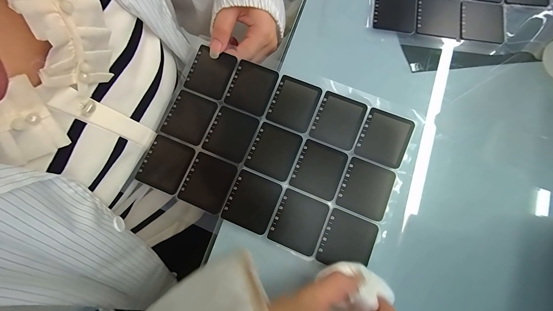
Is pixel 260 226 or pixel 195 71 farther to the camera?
pixel 195 71

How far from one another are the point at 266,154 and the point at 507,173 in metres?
0.375

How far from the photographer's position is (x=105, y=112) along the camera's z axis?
22.5 cm

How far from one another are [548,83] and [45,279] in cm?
55.6

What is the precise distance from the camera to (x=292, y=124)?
26.5 centimetres

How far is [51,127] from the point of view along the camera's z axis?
0.185m

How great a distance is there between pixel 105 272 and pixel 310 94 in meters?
0.289

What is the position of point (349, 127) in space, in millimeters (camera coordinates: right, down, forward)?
(80, -31, 259)

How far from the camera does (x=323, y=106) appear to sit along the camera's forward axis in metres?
0.263

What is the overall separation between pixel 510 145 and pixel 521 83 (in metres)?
0.095

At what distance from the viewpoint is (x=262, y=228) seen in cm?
24.3

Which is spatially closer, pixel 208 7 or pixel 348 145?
pixel 348 145

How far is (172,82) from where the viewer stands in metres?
0.291

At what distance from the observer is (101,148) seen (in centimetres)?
26.1

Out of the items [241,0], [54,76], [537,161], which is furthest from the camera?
[537,161]

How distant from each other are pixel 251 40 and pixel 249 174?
153 millimetres

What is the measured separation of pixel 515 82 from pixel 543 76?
2.9 cm

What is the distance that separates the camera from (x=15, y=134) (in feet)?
0.546

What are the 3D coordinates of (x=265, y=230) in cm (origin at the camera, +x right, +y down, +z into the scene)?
(-1.2, 7.7, 24.3)

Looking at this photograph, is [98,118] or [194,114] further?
[194,114]

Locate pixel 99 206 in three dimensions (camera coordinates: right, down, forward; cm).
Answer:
(-17.2, 5.0, 22.8)

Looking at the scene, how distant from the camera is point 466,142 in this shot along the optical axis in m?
0.415

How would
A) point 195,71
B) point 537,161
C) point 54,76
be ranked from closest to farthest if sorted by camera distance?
point 54,76
point 195,71
point 537,161
